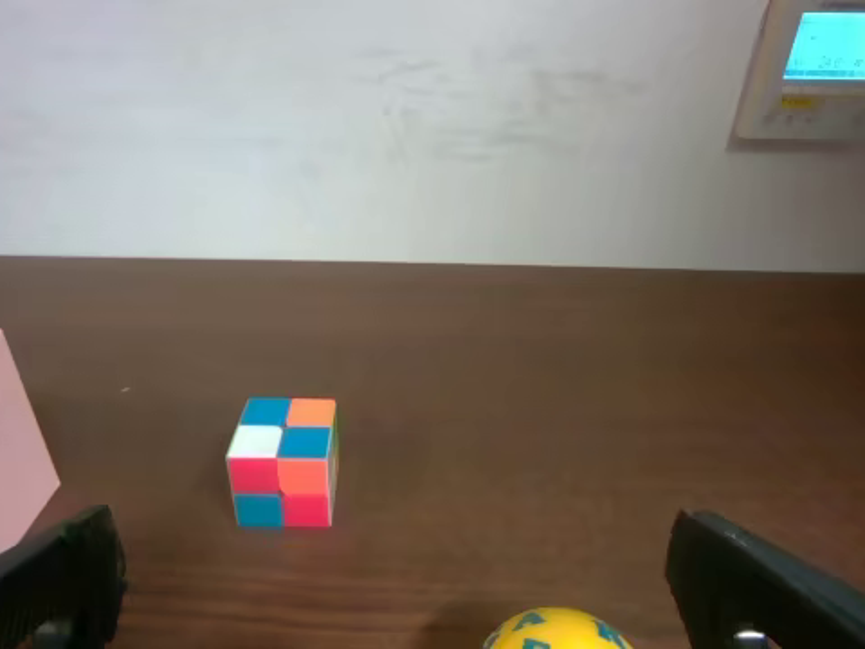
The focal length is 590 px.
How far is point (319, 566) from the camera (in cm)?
29.1
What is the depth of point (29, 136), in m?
0.566
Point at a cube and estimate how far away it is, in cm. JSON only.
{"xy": [285, 442], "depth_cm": 29.6}
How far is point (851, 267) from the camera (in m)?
0.627
